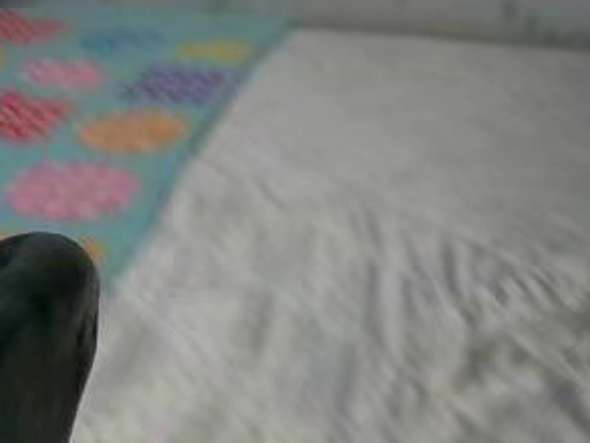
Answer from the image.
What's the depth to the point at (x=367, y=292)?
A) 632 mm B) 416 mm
A) 632 mm

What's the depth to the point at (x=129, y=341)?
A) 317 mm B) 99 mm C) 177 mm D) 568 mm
D) 568 mm

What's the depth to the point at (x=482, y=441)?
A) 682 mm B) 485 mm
B) 485 mm

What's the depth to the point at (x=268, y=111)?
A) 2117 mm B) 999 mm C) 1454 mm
B) 999 mm

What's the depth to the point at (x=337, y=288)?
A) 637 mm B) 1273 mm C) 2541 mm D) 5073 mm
A) 637 mm

